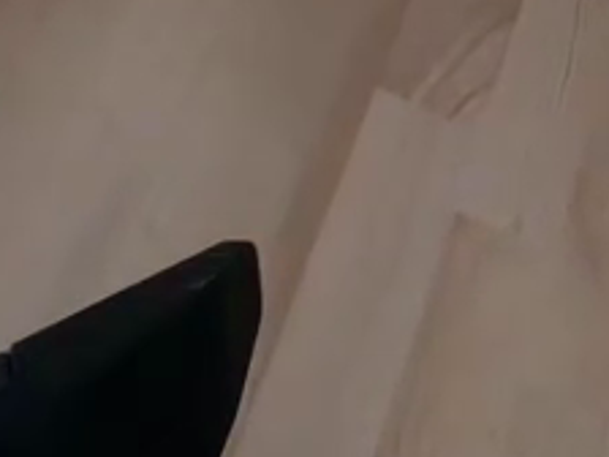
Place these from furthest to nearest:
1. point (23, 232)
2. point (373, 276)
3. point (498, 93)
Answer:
point (498, 93)
point (373, 276)
point (23, 232)

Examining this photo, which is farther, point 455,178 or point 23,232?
point 455,178

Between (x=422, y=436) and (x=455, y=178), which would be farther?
(x=455, y=178)

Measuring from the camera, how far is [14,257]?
30.7cm

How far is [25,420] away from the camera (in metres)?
0.070

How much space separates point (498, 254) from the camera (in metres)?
0.343

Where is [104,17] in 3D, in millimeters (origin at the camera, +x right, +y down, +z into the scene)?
(-69, -75, 328)

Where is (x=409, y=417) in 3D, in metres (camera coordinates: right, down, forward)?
(0.038, 0.067, 0.323)

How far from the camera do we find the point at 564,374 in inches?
13.33

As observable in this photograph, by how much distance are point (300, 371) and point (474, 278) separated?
7.4 centimetres

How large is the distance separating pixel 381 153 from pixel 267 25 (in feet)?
0.215

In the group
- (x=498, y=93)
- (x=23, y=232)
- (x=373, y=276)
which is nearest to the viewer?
(x=23, y=232)

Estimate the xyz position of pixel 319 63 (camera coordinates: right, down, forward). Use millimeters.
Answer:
(6, -63, 342)

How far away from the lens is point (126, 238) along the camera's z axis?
315 mm

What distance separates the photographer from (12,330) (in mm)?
303

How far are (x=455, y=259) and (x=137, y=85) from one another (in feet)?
0.434

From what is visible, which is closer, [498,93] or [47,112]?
[47,112]

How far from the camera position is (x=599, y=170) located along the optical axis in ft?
1.182

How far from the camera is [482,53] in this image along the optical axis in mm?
359

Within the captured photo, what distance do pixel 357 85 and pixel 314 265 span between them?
7.2 centimetres

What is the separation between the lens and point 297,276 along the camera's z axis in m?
0.325

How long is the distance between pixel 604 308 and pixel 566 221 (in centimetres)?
3.9

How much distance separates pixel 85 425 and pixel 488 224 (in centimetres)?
28.3
